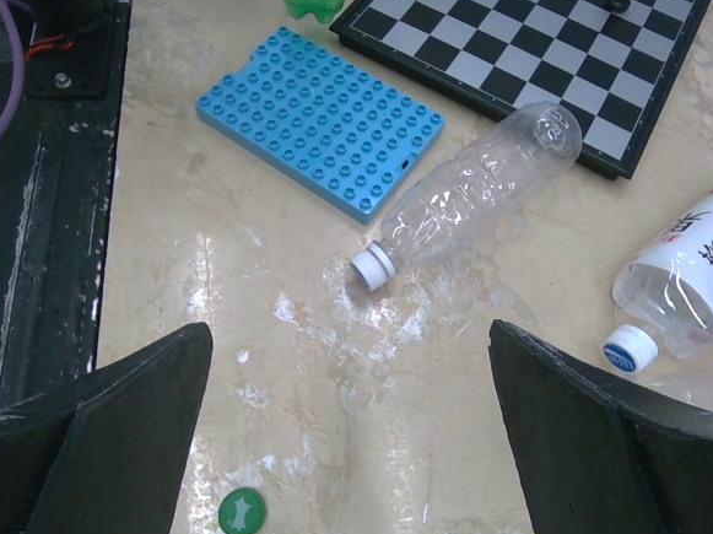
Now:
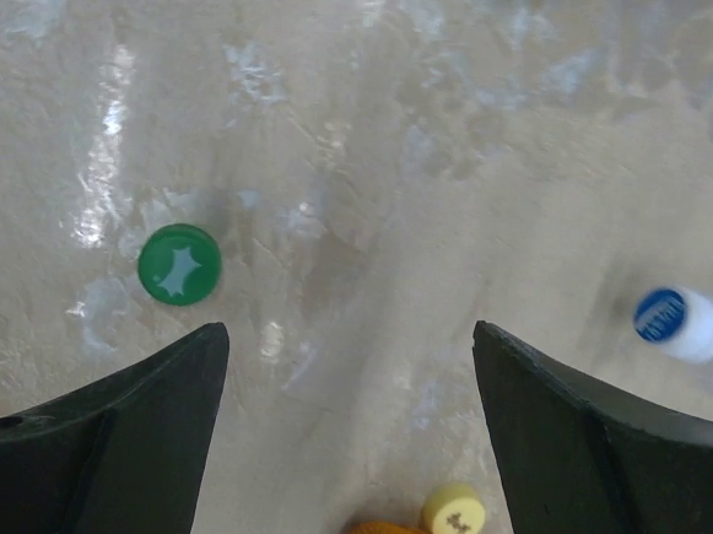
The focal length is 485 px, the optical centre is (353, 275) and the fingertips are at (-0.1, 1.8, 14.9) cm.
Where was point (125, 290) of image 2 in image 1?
out of view
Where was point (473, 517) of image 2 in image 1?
out of view
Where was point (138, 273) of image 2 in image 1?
[220, 526]
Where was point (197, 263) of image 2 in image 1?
[249, 505]
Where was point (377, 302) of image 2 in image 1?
[365, 495]
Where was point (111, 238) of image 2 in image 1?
[202, 512]
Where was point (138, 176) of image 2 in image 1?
[209, 470]
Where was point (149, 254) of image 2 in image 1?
[222, 510]
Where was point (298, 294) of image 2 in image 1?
[315, 507]
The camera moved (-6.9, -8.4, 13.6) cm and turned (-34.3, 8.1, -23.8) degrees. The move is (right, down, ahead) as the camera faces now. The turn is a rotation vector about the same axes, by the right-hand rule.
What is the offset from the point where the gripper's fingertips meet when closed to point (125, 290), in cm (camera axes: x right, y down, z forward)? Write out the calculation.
In image 1: out of view, so can't triangulate
Depth ≈ 18.5 cm
Right of the camera = (x - centre x) × depth / focal length = (125 - 353) × 18.5 / 485 = -8.7 cm
Down from the camera = (y - centre y) × depth / focal length = (290 - 275) × 18.5 / 485 = 0.6 cm
From the fingertips = (right, down, depth) - fingertips = (-8.7, 0.6, 18.5) - (-0.1, 1.8, 14.9) = (-8.6, -1.2, 3.6) cm
Between the fingers? no
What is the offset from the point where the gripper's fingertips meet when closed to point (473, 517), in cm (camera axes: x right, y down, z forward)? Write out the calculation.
In image 1: out of view, so can't triangulate
Depth ≈ 24.1 cm
Right of the camera ≈ 6.0 cm
Down from the camera ≈ 12.2 cm
From the fingertips = (right, down, depth) - fingertips = (6.0, 12.2, 24.1) - (-0.1, 1.8, 14.9) = (6.1, 10.4, 9.2) cm
Between the fingers? no
